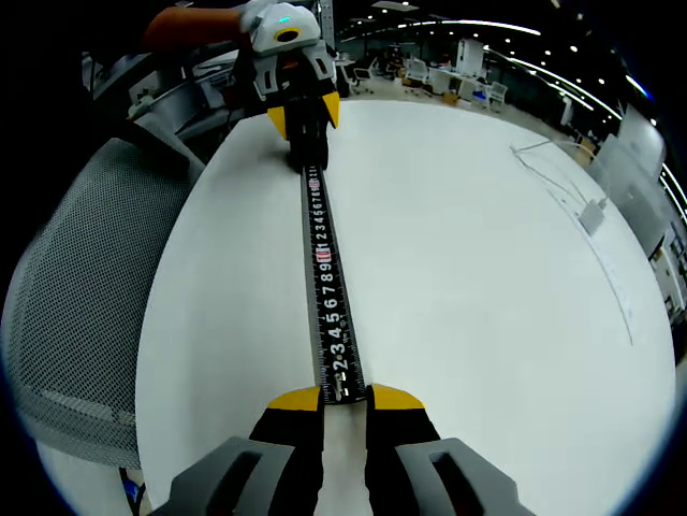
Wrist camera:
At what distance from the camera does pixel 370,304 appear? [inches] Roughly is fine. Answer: 6
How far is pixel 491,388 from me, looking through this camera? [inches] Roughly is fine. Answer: 4
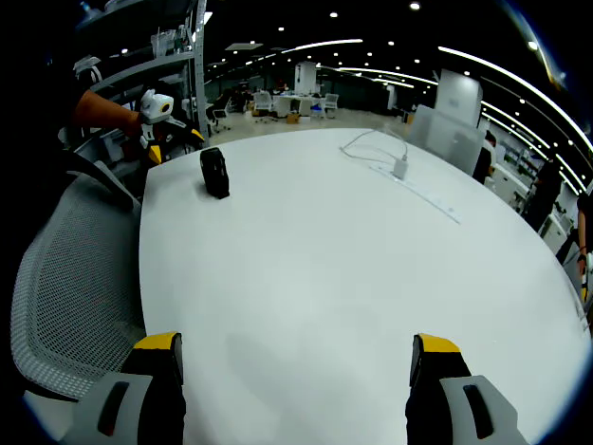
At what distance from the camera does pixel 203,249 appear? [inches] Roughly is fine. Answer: 10
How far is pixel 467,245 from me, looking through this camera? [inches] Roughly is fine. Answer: 11
